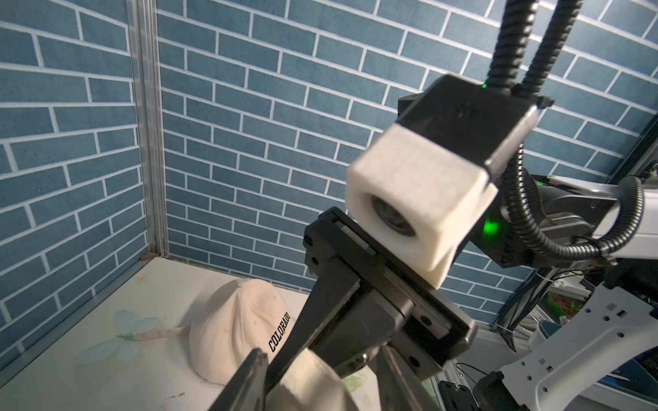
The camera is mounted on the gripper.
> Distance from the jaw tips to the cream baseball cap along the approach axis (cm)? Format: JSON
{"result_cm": 22.4}
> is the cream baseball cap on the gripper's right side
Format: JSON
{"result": false}
